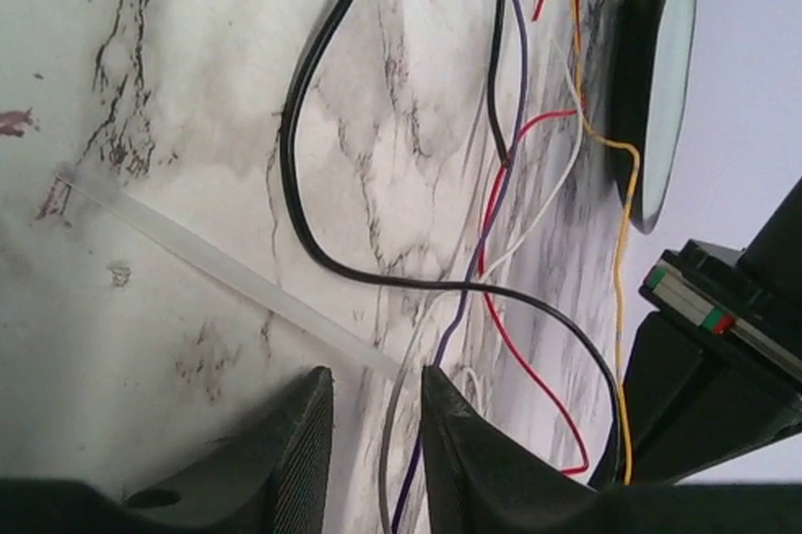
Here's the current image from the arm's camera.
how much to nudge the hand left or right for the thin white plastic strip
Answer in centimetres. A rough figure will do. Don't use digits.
Three centimetres to the left.
